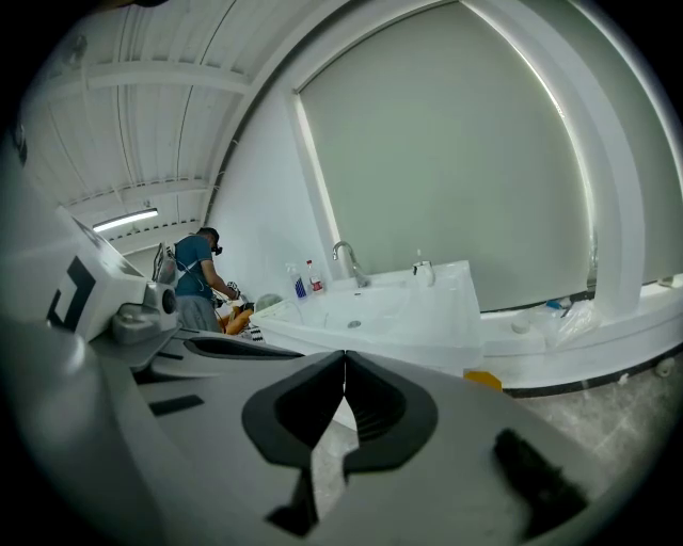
[request] How far does point (306, 151) lie from the point of view of this shot in centimetres? No need to be exact. Answer in a sentence.
[reply] Seen from the camera, point (306, 151) lies at a depth of 103 centimeters.
[request] Range to the cup located at (424, 267) in centimetres? No need to be exact. Answer in a sentence.
[reply] The camera's distance to the cup located at (424, 267) comes out to 57 centimeters.
[request] Point (466, 142) and the cup located at (424, 267): distance in centimetres? No need to be exact. Answer in a sentence.
[reply] Going straight from point (466, 142) to the cup located at (424, 267) covers 70 centimeters.
